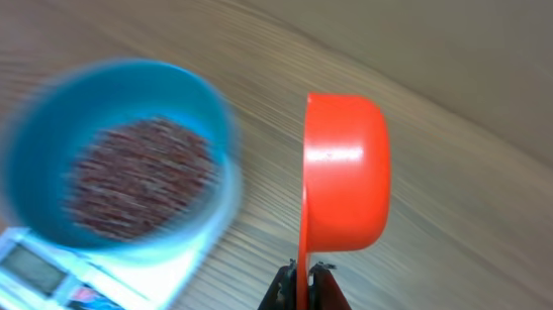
Q1. What move in the plane normal to the approach direction makes the tool tip face the white scale at (91, 298) head-on in mm? Use signs: + is right and up.
A1. [-189, -148]

Q2. does the gripper's pointing line pass within 49 mm of the orange scoop at (346, 177)
Return a boolean.
A2. True

Q3. how much to move the arm left or right and up or down so it lines up with the blue bowl at (120, 91)
(Unit: mm) Positive means right and up.
A3. [-179, 7]

Q4. remaining fingertip advance to the orange scoop at (346, 177) in mm?
A4. 19

Q5. Please estimate how far the white scale at (91, 298) lies ahead of the gripper tips along its pointing axis. (Unit: mm)
A5. 131

